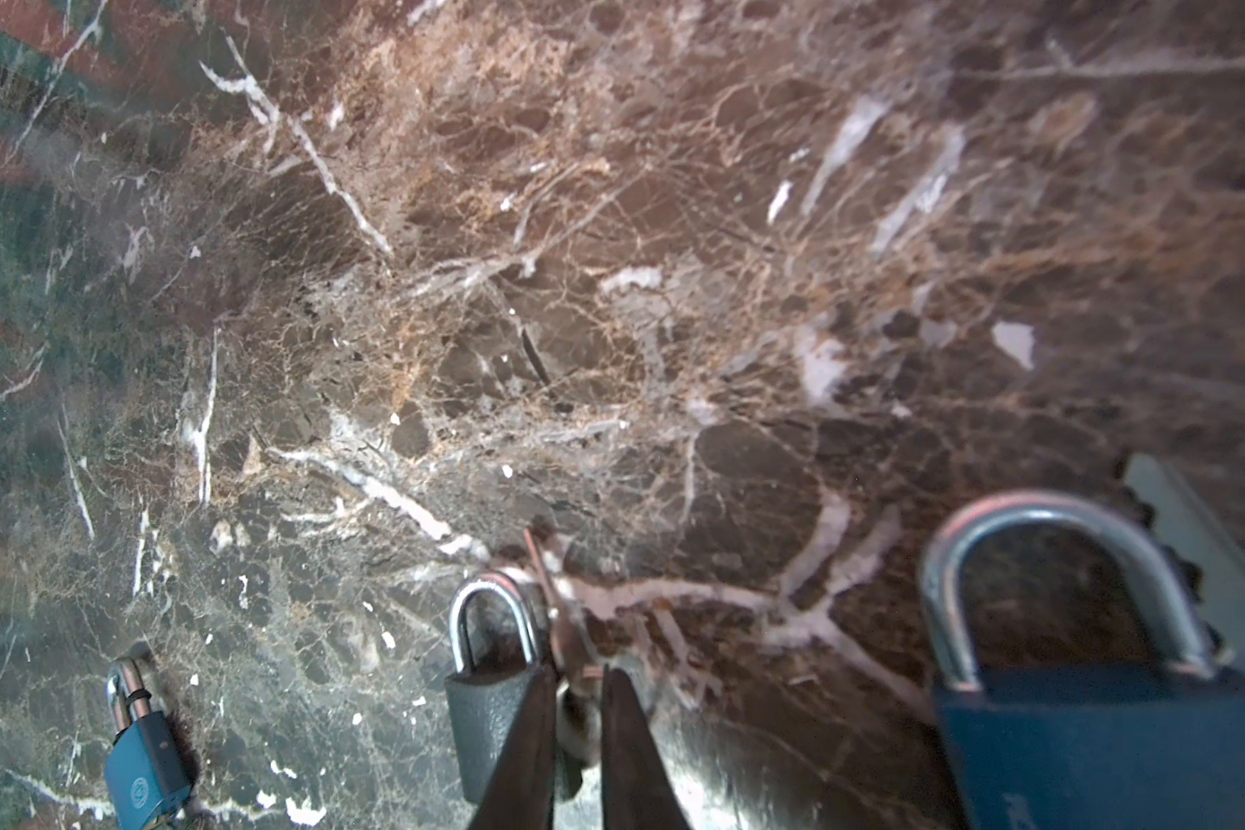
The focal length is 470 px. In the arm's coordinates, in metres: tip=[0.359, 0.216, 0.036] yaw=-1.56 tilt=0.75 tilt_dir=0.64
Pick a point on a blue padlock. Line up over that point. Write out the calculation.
Blue padlock: at (1094, 747)
Going straight down, the gripper lands at: (610, 661)
Gap right in the image ≈ 0.079 m
Gap up in the image ≈ 0.005 m (measured parallel to the ground, though from here the point appears below the landing spot)
Image right, in the arm's axes = (cos(yaw), sin(yaw)) = (cos(-1.56), sin(-1.56)) = (0.011, -1.000)
Image up, in the arm's axes = (-sin(yaw), cos(yaw)) = (1.000, 0.011)
Move = gap right × image right + gap up × image up = 0.079 × (0.011, -1.000) + 0.005 × (1.000, 0.011) = (0.006, -0.079) m
Goal = tip + move = (0.359, 0.216) + (0.006, -0.079) = (0.365, 0.137) m
Length of the move = √(0.006² + (-0.079)²) = 0.079 m
Already lined up (within 0.02 m)? 0.079 ≥ 0.02, so no
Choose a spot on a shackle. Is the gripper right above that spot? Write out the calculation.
Shackle: at (997, 516)
Going straight down, the gripper lands at: (610, 661)
Gap right in the image ≈ 0.072 m
Gap up in the image ≈ 0.034 m
Image right, in the arm's axes = (cos(yaw), sin(yaw)) = (cos(-1.56), sin(-1.56)) = (0.011, -1.000)
Image up, in the arm's axes = (-sin(yaw), cos(yaw)) = (1.000, 0.011)
Move = gap right × image right + gap up × image up = 0.072 × (0.011, -1.000) + 0.034 × (1.000, 0.011) = (0.035, -0.072) m
Goal = tip + move = (0.359, 0.216) + (0.035, -0.072) = (0.394, 0.144) m
Length of the move = √(0.035² + (-0.072)²) = 0.080 m
Lined up (within 0.02 m)? 0.080 ≥ 0.02, so no
